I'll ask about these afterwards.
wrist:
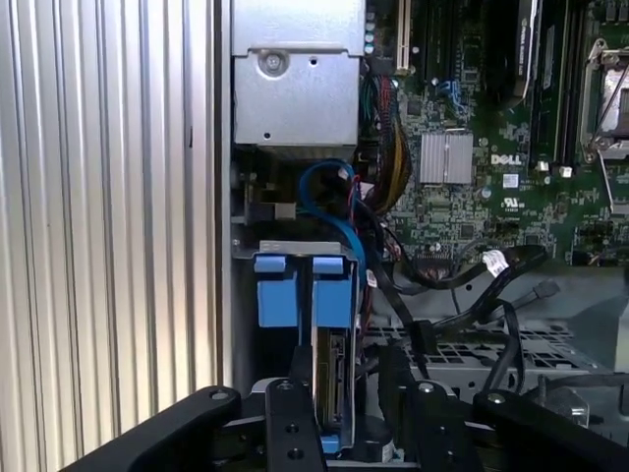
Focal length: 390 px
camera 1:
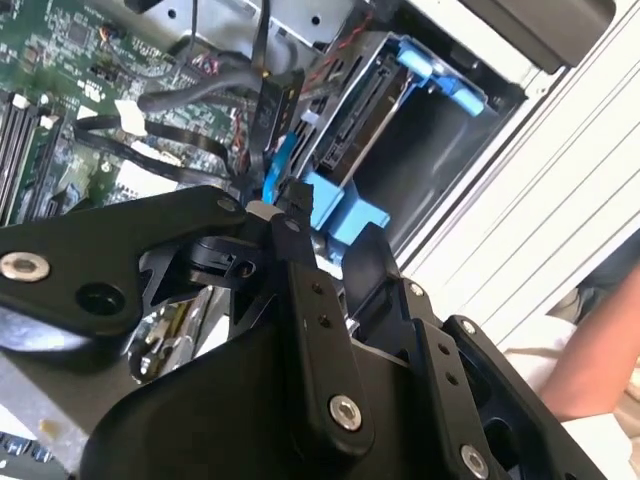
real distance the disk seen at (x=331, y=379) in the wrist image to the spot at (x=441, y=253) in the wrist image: 17.3 centimetres
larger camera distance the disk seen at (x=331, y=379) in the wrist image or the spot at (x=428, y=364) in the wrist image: the spot at (x=428, y=364) in the wrist image
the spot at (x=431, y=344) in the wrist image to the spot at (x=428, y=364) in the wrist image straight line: 12.8 centimetres
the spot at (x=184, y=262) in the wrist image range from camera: 37.5 centimetres
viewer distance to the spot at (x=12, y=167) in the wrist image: 36.9 centimetres
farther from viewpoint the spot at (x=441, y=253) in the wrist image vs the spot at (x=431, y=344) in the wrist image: the spot at (x=441, y=253) in the wrist image
